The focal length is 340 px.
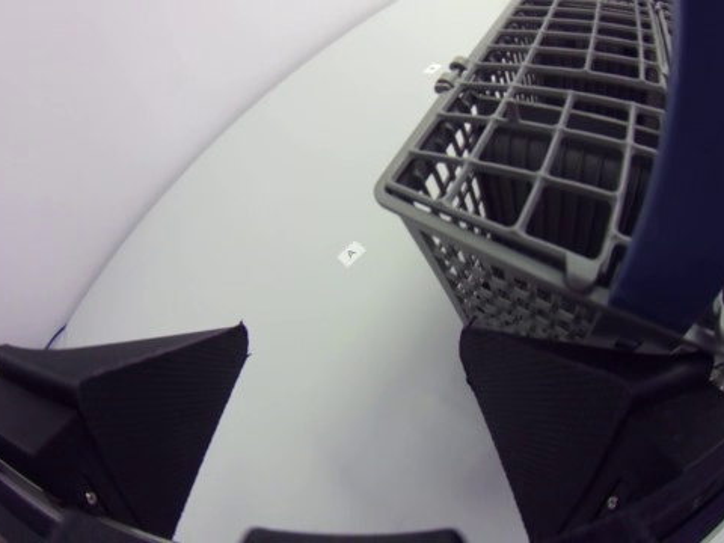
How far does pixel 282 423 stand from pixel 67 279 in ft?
1.726

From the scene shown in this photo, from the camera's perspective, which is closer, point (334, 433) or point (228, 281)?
point (334, 433)

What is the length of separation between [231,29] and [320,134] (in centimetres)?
27.2

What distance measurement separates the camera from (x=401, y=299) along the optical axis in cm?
21.0

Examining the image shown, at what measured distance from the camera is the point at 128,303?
1.188 ft

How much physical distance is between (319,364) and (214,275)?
0.508 ft

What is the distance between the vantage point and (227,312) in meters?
0.272

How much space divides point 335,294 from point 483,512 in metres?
0.166

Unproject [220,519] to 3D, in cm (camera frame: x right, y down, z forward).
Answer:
(-9.6, 17.7, 17.9)

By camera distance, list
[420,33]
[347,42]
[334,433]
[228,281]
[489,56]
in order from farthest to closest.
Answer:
[347,42] > [420,33] > [228,281] > [334,433] > [489,56]

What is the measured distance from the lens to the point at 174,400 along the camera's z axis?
0.063 metres

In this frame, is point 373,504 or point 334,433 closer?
point 373,504

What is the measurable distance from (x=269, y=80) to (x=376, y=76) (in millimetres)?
224

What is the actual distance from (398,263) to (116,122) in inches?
18.17

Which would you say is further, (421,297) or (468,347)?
(421,297)

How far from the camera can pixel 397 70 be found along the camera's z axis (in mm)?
349

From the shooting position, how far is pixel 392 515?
14.7 centimetres

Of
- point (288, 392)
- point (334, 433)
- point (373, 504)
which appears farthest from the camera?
point (288, 392)

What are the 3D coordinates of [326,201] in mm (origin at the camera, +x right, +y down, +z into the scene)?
(-30, -59, 283)

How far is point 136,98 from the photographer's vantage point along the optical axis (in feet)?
1.219

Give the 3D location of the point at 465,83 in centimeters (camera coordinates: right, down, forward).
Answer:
(3.7, -6.6, 10.4)

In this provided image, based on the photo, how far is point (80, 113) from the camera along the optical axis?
0.326 meters

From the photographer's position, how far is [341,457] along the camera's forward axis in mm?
176
